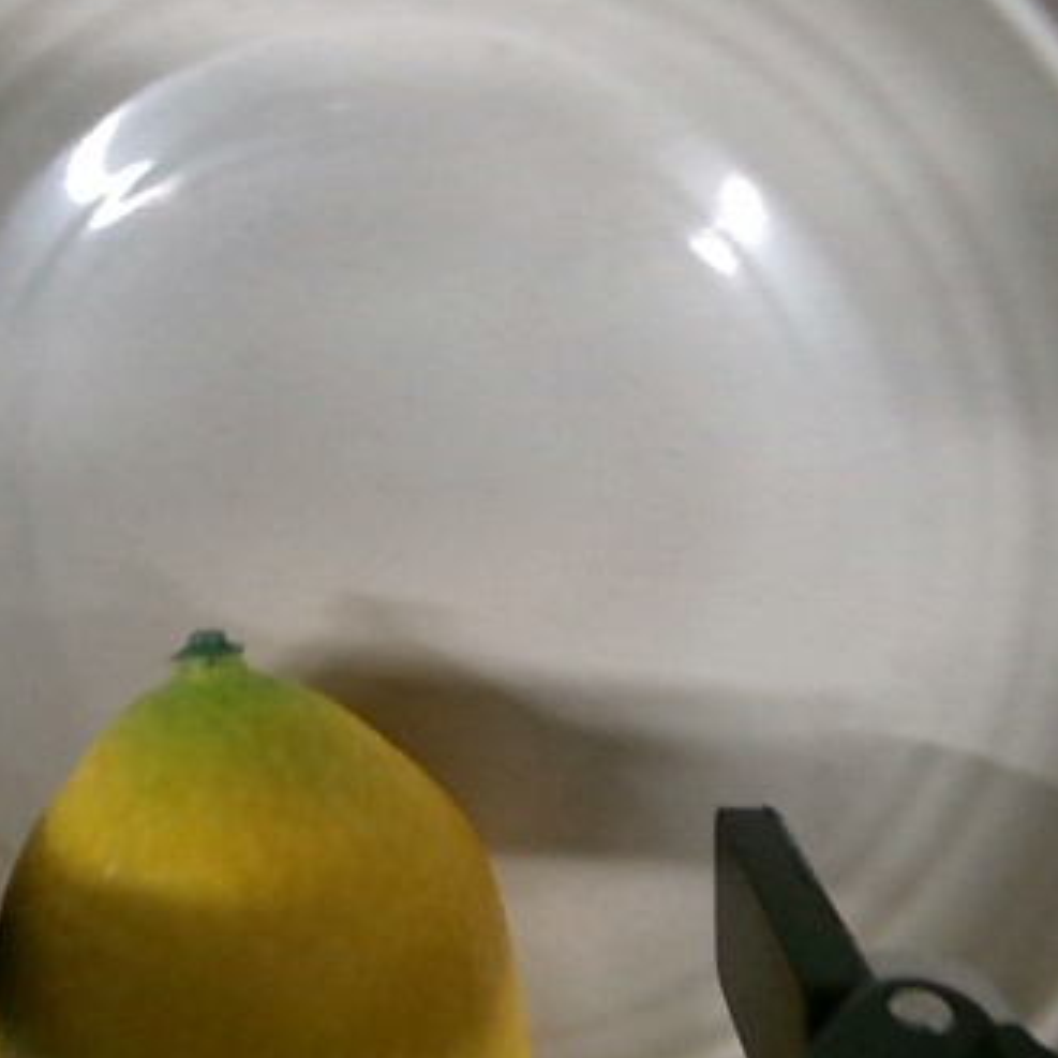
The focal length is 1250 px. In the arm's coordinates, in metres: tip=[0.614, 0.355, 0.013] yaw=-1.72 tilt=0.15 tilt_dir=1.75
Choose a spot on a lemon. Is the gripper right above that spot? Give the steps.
Lemon: at (252, 947)
Going straight down, the gripper lands at: (353, 828)
Gap right in the image ≈ -0.002 m
Gap up in the image ≈ 0.008 m, ignoring height (the point only appears below the landing spot because of the viewpoint)
Image right, in the arm's axes = (cos(yaw), sin(yaw)) = (cos(-1.72), sin(-1.72)) = (-0.149, -0.989)
Image up, in the arm's axes = (-sin(yaw), cos(yaw)) = (0.989, -0.149)
Move = gap right × image right + gap up × image up = -0.002 × (-0.149, -0.989) + 0.008 × (0.989, -0.149) = (0.008, 0.001) m
Target = tip + move = (0.614, 0.355) + (0.008, 0.001) = (0.622, 0.356) m
Length of the move = √(0.008² + 0.001²) = 0.008 m
Lined up (within 0.02 m)? 0.008 < 0.02, so yes
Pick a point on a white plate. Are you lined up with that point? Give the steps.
White plate: at (416, 200)
Going straight down, the gripper lands at: (353, 828)
Gap right in the image ≈ 0.008 m
Gap up in the image ≈ 0.081 m
Image right, in the arm's axes = (cos(yaw), sin(yaw)) = (cos(-1.72), sin(-1.72)) = (-0.149, -0.989)
Image up, in the arm's axes = (-sin(yaw), cos(yaw)) = (0.989, -0.149)
Move = gap right × image right + gap up × image up = 0.008 × (-0.149, -0.989) + 0.081 × (0.989, -0.149) = (0.079, -0.020) m
Target = tip + move = (0.614, 0.355) + (0.079, -0.020) = (0.693, 0.335) m
Length of the move = √(0.079² + (-0.020)²) = 0.081 m
Lined up (within 0.02 m)? 0.081 ≥ 0.02, so no
